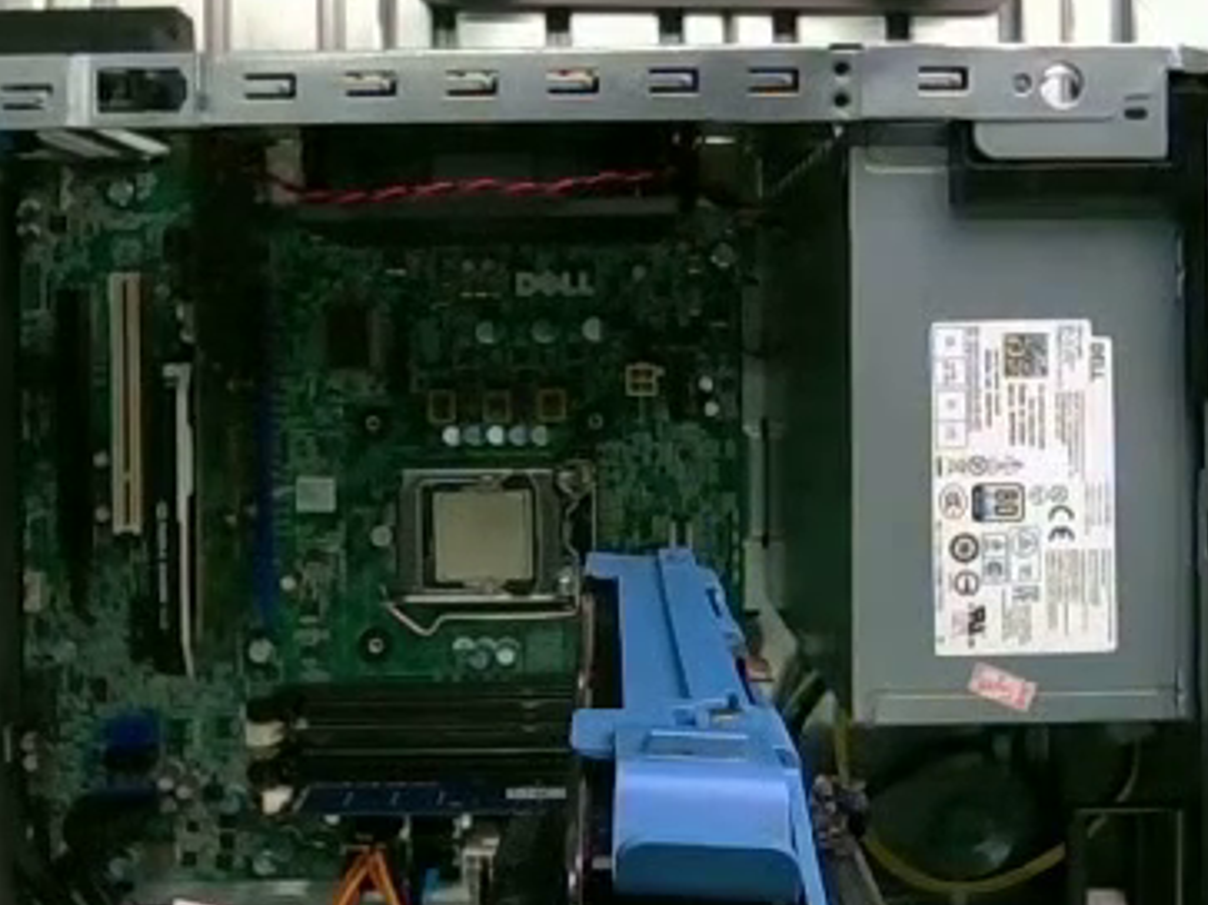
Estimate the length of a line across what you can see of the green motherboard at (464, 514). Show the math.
Actual size ~ 24.3 cm
Edges: (24, 514), (747, 514)
Apparent size = 747 - 24 = 723 px
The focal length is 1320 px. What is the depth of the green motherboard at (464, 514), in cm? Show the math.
Distance from the camera = focal length * actual size / apparent size = 1320 * 24.3 / 723 = 44.4 cm
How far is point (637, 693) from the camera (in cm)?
17.9
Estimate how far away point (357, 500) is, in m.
0.444
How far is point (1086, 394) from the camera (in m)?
0.305
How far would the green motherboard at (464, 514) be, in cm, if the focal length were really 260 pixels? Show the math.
Distance from the camera = focal length * actual size / apparent size = 260 * 24.3 / 723 = 8.7 cm
